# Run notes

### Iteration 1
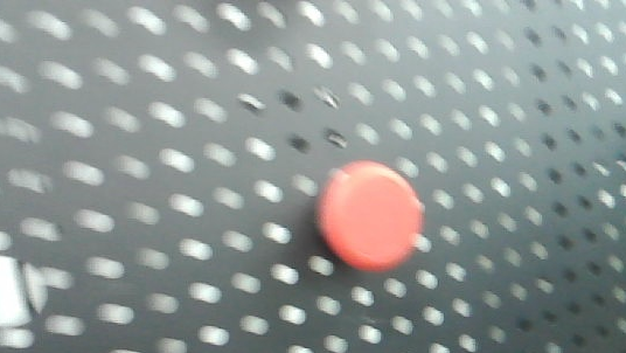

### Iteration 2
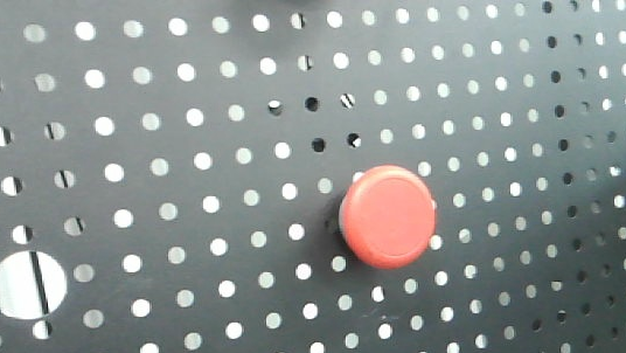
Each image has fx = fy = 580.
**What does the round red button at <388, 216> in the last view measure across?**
38 mm or so.

